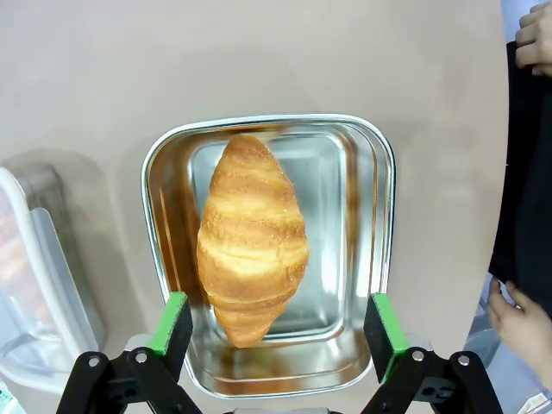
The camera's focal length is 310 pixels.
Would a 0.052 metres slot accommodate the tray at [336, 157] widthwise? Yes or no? no
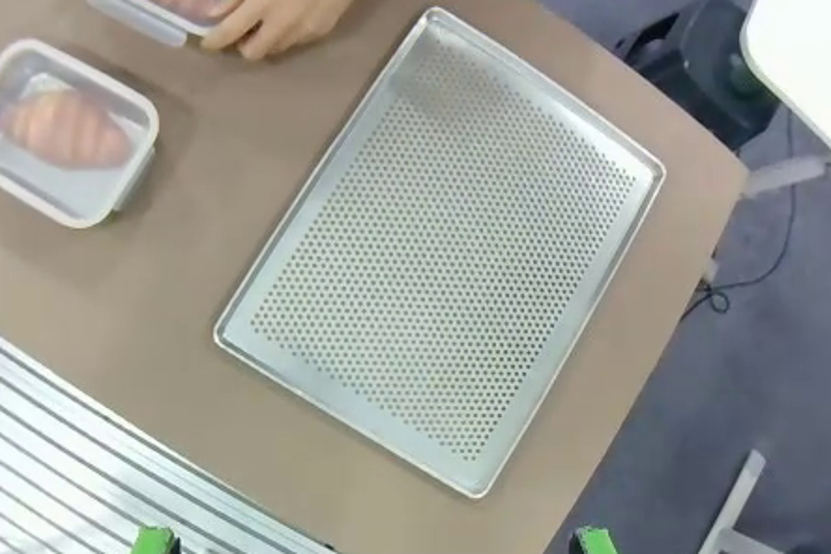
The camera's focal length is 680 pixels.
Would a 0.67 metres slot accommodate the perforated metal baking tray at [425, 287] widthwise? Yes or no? yes
